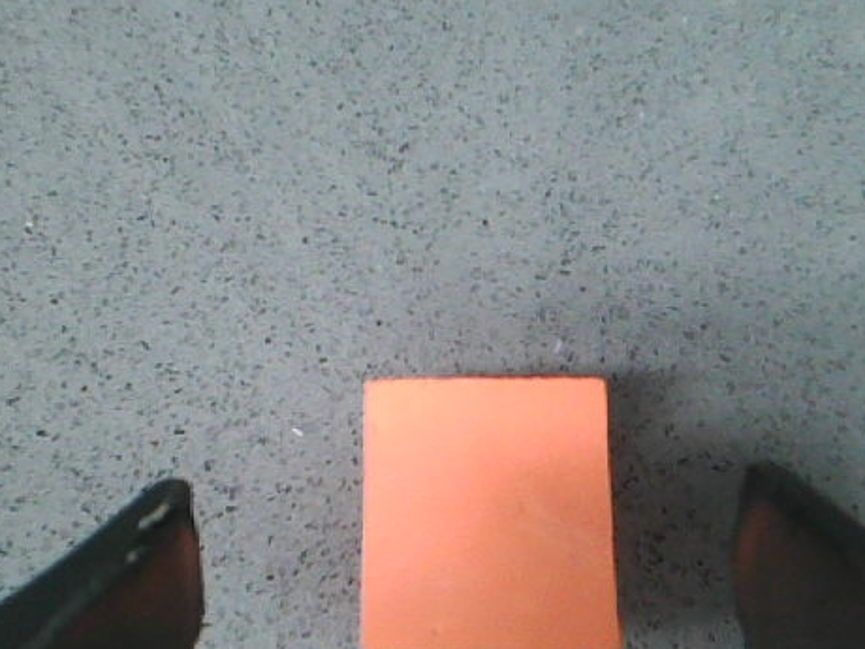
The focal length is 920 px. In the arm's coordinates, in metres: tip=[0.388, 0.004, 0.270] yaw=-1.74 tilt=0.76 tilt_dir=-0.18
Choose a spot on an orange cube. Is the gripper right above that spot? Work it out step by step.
Orange cube: at (489, 559)
Where the gripper would land: (483, 604)
Offset right in the image ~ 0.001 m
Offset up in the image ~ 0.009 m
Image right, in the arm's axes = (cos(yaw), sin(yaw)) = (cos(-1.74), sin(-1.74)) = (-0.168, -0.986)
Image up, in the arm's axes = (-sin(yaw), cos(yaw)) = (0.986, -0.168)
Move = offset right * image right + offset up * image up = 0.001 * (-0.168, -0.986) + 0.009 * (0.986, -0.168) = (0.009, -0.002) m
New position = tip + move = (0.388, 0.004) + (0.009, -0.002) = (0.397, 0.002) m
Length of the move = sqrt(0.009**2 + (-0.002)**2) = 0.009 m
Lined up (within 0.02 m)? 0.009 < 0.02, so yes
